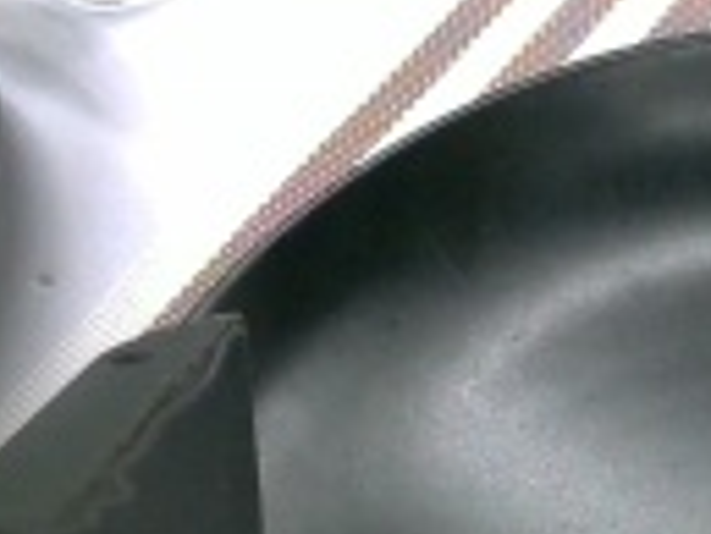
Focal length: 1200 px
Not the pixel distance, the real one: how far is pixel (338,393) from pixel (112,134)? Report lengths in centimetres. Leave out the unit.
11.0
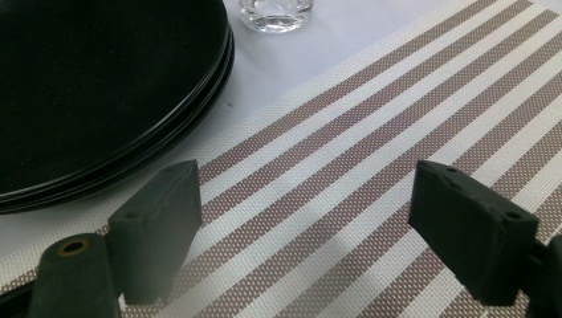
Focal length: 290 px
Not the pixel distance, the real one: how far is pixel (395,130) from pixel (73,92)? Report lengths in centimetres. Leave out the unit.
20.8
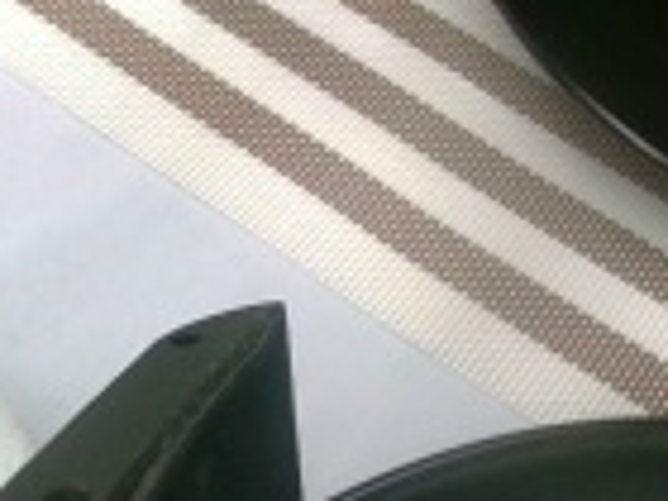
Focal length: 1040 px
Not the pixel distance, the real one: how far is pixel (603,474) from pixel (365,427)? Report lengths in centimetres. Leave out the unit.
5.4
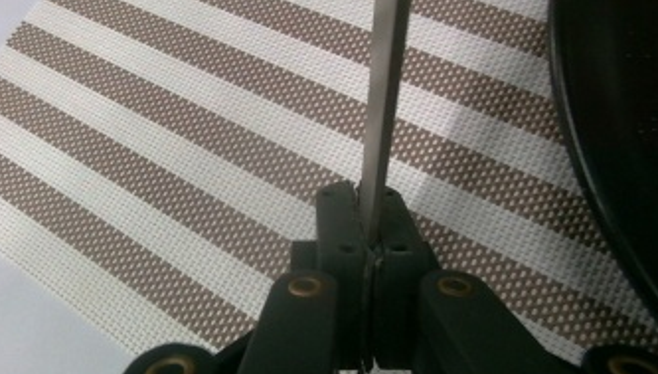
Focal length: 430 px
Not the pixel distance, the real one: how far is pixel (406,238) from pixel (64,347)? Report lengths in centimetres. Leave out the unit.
10.3
